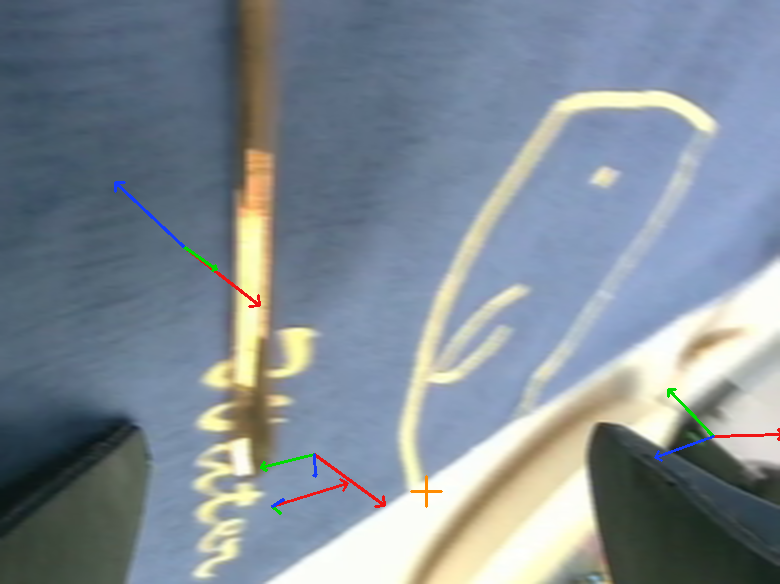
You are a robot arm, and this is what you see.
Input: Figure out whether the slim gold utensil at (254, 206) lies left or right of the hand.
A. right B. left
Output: B.
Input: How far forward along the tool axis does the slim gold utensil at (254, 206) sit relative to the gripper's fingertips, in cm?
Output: 1.6 cm.
